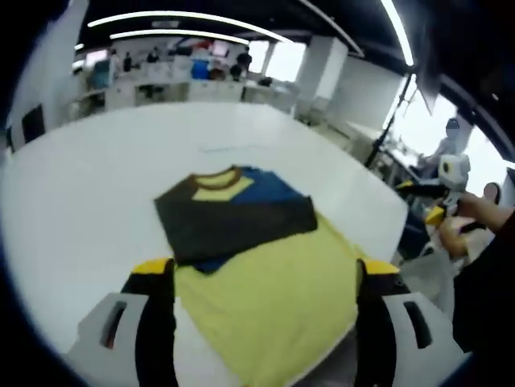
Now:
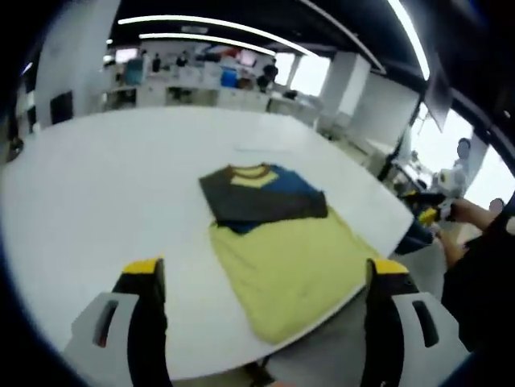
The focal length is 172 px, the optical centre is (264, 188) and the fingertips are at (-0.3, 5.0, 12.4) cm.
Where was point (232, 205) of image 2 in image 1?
[194, 234]
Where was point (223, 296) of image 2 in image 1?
[195, 349]
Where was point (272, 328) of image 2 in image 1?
[261, 380]
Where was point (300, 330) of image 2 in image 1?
[296, 376]
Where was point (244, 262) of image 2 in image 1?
[216, 309]
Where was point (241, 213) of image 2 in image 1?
[206, 243]
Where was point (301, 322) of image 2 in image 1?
[295, 370]
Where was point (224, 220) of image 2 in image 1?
[185, 259]
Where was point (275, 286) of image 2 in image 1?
[259, 334]
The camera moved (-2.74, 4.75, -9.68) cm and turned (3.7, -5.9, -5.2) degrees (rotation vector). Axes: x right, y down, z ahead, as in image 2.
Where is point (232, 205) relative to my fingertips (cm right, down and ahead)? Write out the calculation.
Match in image 1: (194, 234)
Lens distortion: too large to triangulate
Depth ≈ 37.3 cm
Right of the camera = (x - centre x) × depth / focal length = (232 - 264) × 37.3 / 172 = -6.9 cm
Down from the camera = (y - centre y) × depth / focal length = (205 - 188) × 37.3 / 172 = 3.7 cm
Offset = (right, down, depth) - fingertips = (-6.9, 3.7, 37.3) - (-0.3, 5.0, 12.4) = (-6.6, -1.3, 24.9) cm
Between the fingers? no
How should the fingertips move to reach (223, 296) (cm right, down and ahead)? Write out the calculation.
Match in image 1: (195, 349)
Lens distortion: too large to triangulate
Depth ≈ 22.2 cm
Right of the camera ≈ -6.3 cm
Down from the camera ≈ 16.6 cm
Offset = (right, down, depth) - fingertips = (-6.3, 16.6, 22.2) - (-0.3, 5.0, 12.4) = (-6.0, 11.6, 9.8) cm
Between the fingers? no
